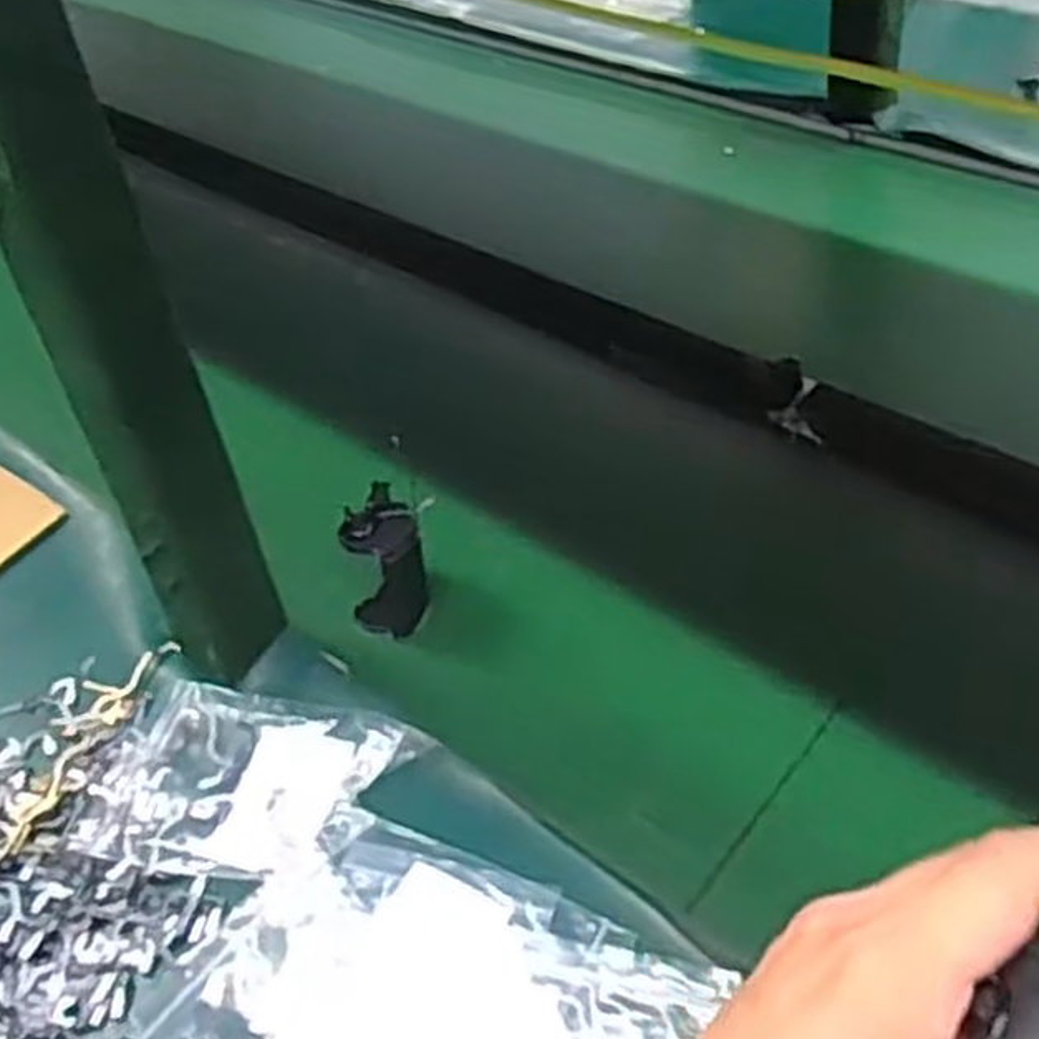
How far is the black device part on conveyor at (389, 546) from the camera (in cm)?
65.4
